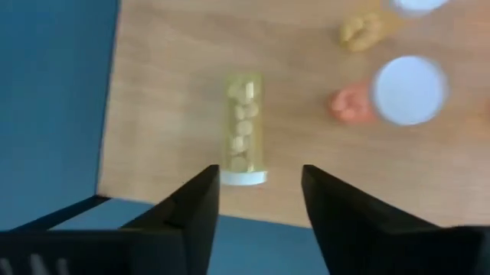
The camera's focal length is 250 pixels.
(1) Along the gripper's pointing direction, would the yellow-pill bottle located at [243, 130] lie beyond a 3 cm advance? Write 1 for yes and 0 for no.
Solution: 1
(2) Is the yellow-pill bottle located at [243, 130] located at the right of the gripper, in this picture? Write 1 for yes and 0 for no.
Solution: 0
